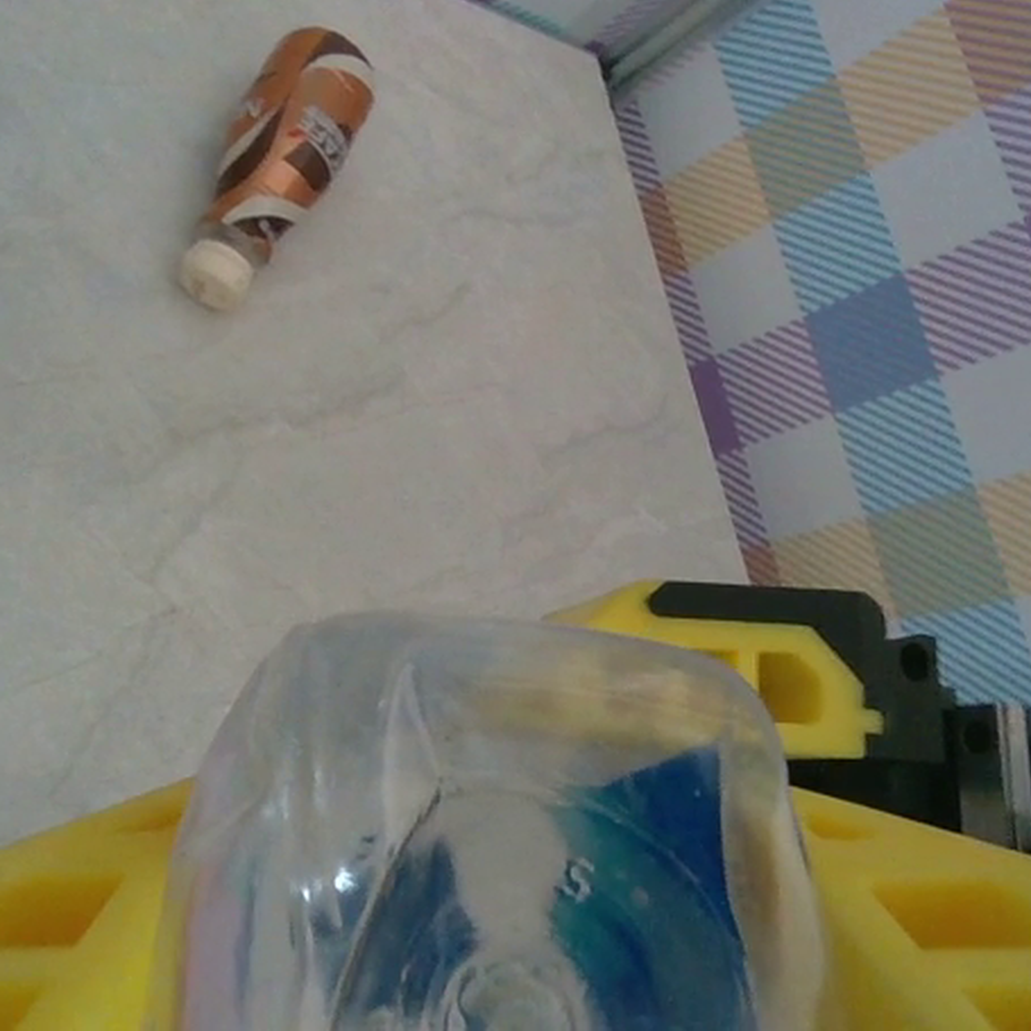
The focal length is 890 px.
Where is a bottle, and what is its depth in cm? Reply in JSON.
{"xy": [309, 100], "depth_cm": 45.0}
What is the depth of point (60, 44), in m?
0.428
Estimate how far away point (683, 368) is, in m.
0.742
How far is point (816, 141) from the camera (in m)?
0.734
